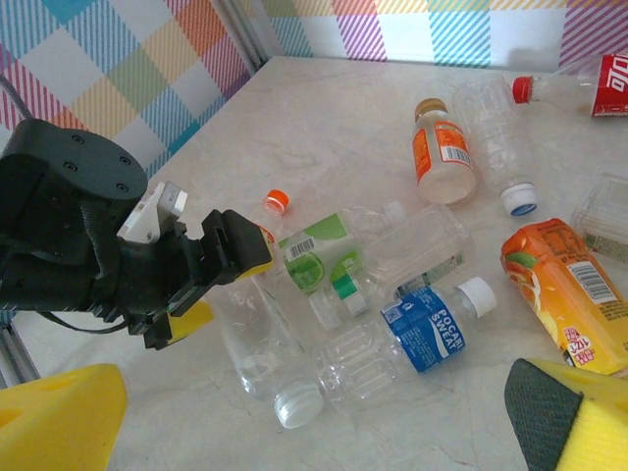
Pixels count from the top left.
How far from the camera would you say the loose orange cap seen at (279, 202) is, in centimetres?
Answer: 50.8 centimetres, roughly.
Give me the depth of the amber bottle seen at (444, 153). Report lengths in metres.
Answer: Around 0.400 metres.
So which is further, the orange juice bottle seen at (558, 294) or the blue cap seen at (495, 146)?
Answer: I think the blue cap.
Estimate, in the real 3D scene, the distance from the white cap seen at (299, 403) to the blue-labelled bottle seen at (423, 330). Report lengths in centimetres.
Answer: Estimated: 12.5 centimetres.
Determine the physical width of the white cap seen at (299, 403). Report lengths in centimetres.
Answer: 4.3 centimetres wide.
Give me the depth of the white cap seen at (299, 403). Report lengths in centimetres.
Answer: Approximately 33.4 centimetres.
